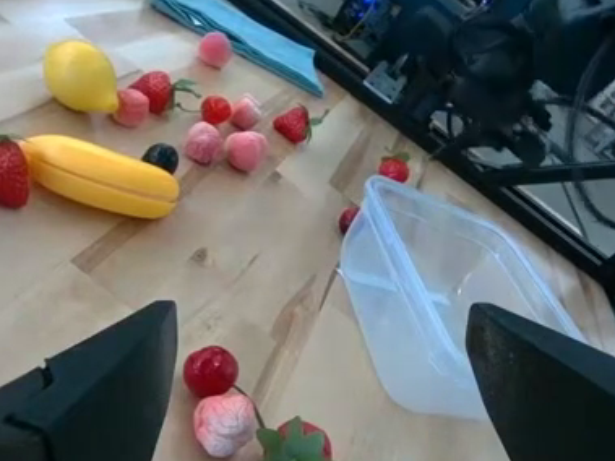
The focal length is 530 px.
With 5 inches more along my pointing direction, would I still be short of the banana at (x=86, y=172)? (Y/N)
Y
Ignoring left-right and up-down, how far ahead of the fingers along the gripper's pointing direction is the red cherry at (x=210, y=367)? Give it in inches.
5.8 inches
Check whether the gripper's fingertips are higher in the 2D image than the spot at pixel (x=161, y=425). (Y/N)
Y
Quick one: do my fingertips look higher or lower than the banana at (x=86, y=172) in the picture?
Lower
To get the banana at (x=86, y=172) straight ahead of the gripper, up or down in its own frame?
Down
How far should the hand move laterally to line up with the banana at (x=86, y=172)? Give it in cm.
13.1 centimetres to the left
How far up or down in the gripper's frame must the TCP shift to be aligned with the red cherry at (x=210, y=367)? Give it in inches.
4.4 inches down
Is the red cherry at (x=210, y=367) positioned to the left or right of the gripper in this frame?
Left
